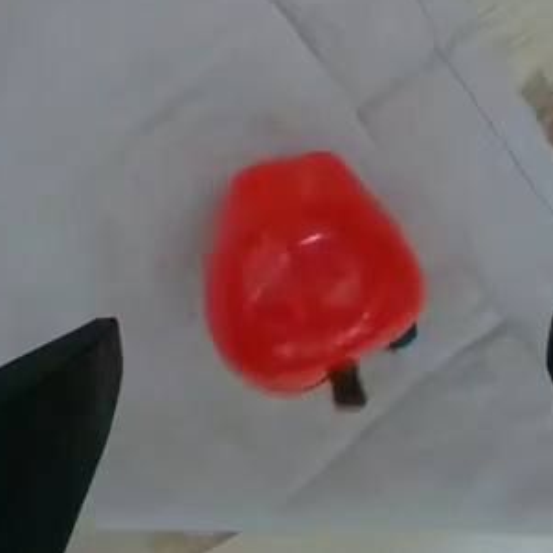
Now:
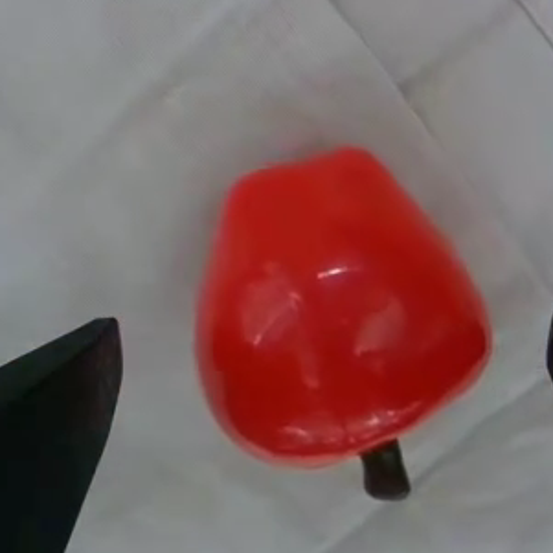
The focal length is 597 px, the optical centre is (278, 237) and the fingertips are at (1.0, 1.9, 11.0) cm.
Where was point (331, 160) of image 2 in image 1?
[309, 160]
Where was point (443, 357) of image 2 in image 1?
[391, 302]
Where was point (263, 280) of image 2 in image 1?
[260, 244]
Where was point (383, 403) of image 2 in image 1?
[347, 332]
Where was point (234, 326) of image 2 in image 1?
[238, 278]
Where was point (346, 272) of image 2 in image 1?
[321, 240]
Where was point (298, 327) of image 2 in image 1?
[285, 278]
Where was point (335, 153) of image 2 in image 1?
[312, 155]
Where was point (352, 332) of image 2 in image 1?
[325, 283]
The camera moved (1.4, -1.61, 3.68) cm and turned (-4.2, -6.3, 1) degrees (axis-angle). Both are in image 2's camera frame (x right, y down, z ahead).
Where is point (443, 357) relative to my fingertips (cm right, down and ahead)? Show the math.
Match in image 1: (391, 302)
Lens distortion: small
With the camera's turn undone = (391, 302) rotated by (4.2, 6.3, -1) degrees = (461, 257)
Shift in y = 257 - 357 = -100 px
Pixels from centre = 257 - 237 = 20 px
Depth = (focal length * move down - pixels from centre * move ahead) / shift = (597 * (-1.61) - 20 * 3.68) / (-100) = (-961.17 - 73.6) / (-100) = -1034.77 / (-100) = 10.3 cm
Right of the camera = (x - centre x) * depth / focal length = (443 - 278) * 10.3 / 597 = 2.8 cm
Down from the camera = (y - centre y) * depth / focal length = (357 - 237) * 10.3 / 597 = 2.1 cm
Offset = (right, down, depth) - fingertips = (2.8, 2.1, 10.3) - (1.0, 1.9, 11.0) = (1.8, 0.2, -0.7) cm
Is that point where the fingertips would close? yes
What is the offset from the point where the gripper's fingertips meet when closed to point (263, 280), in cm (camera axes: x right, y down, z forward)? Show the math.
Match in image 1: (260, 244)
Lens distortion: small
With the camera's turn undone = (260, 244) rotated by (4.2, 6.3, -1) degrees = (326, 200)
Shift in y = 200 - 280 = -80 px
Pixels from centre = 200 - 237 = -37 px
Depth = (focal length * move down - pixels from centre * move ahead) / shift = (597 * (-1.61) - (-37) * 3.68) / (-80) = (-961.17 - (-136.16)) / (-80) = -825.01 / (-80) = 10.3 cm
Right of the camera = (x - centre x) * depth / focal length = (263 - 278) * 10.3 / 597 = -0.3 cm
Down from the camera = (y - centre y) * depth / focal length = (280 - 237) * 10.3 / 597 = 0.7 cm
Offset = (right, down, depth) - fingertips = (-0.3, 0.7, 10.3) - (1.0, 1.9, 11.0) = (-1.3, -1.2, -0.7) cm
Is that point where the fingertips would close? maybe
